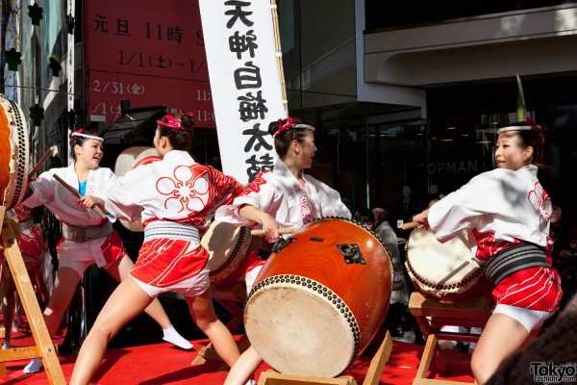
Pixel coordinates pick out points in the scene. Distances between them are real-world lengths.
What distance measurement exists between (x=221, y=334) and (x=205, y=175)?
0.72m

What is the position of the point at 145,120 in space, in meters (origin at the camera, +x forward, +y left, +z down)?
(4.75, 0.92, -0.46)

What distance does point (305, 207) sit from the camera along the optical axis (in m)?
3.33

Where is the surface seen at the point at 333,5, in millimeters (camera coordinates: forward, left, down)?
(7176, -436, -1822)

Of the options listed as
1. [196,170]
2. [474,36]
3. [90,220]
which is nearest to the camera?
[196,170]

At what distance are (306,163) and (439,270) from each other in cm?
85

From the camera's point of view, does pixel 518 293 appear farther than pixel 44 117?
No

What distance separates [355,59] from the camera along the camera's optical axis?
23.8ft

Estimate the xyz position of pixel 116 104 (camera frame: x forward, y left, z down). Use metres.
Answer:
(5.11, 1.19, -0.61)

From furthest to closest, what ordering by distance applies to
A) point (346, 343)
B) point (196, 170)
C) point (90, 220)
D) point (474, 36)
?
1. point (474, 36)
2. point (90, 220)
3. point (196, 170)
4. point (346, 343)

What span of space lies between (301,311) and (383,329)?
707 mm

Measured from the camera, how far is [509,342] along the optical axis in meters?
2.52

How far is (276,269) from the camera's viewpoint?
262 cm

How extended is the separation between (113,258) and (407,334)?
2.39m

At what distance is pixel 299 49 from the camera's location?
6969 millimetres

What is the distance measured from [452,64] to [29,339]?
190 inches

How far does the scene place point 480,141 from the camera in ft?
22.9

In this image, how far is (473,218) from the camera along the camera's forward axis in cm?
274

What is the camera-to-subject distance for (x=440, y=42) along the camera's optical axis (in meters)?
6.96

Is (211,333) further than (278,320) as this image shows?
Yes

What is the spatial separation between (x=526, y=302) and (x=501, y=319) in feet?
0.34

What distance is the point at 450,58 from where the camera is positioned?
7.40 m

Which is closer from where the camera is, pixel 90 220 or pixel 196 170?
pixel 196 170
